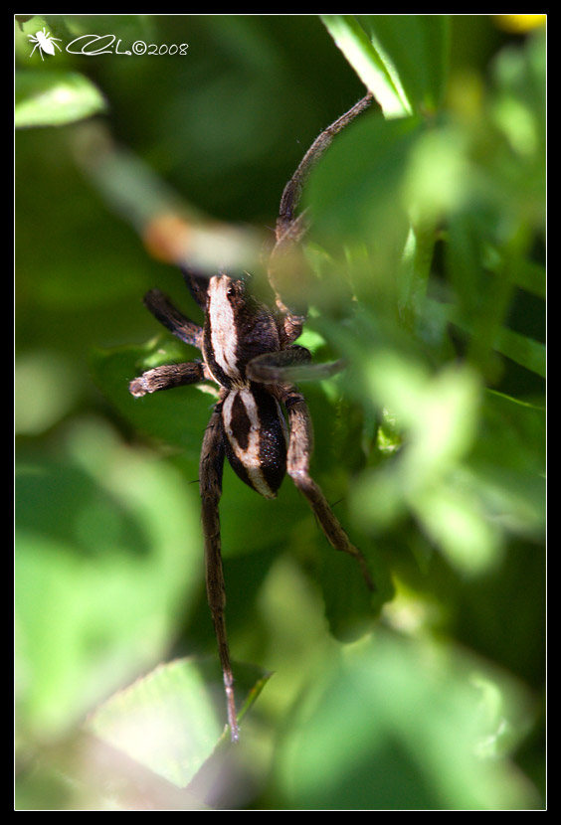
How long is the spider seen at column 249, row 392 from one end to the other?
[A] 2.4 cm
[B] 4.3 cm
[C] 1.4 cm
B
